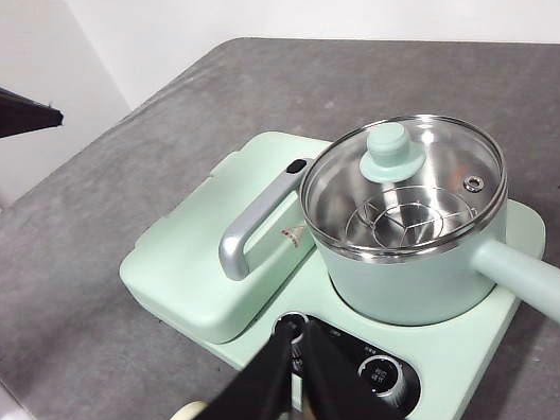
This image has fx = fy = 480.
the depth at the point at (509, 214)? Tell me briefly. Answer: Maybe 16.4 inches.
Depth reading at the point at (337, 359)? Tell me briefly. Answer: About 3.9 inches from the camera.
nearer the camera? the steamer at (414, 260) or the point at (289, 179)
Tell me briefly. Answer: Pretty sure it's the steamer at (414, 260).
